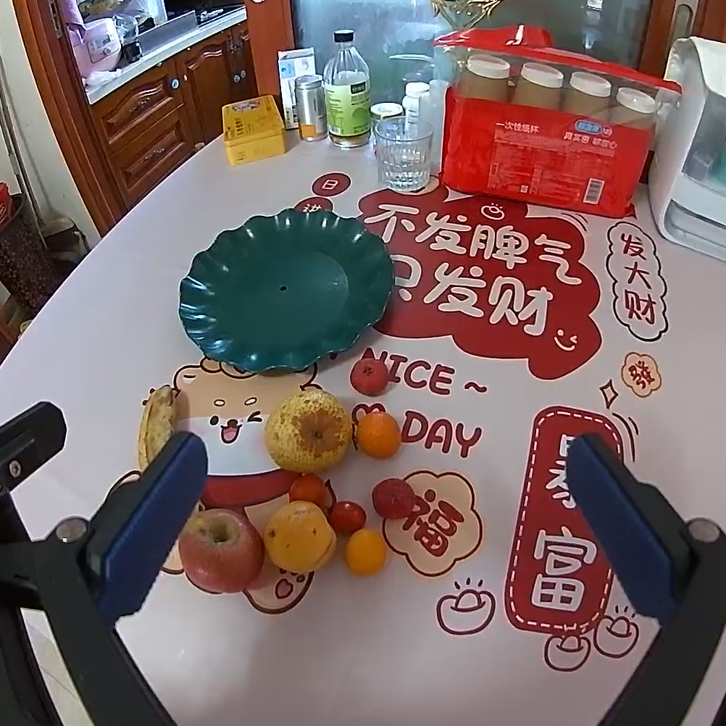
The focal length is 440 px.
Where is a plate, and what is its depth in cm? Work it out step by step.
Pixel: (288, 294)
Opposite edges: (187, 334), (385, 244)
Apparent size = √((385 - 187)² + (334 - 244)²) = 217 px
True size ≈ 24.3 cm
Distance from the camera = focal length · true size / apparent size = 440 · 24.3 / 217 = 49.3 cm
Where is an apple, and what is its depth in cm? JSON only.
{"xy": [220, 549], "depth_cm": 26.2}
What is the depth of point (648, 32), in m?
0.498
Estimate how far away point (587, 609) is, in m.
0.269
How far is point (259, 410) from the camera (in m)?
0.399
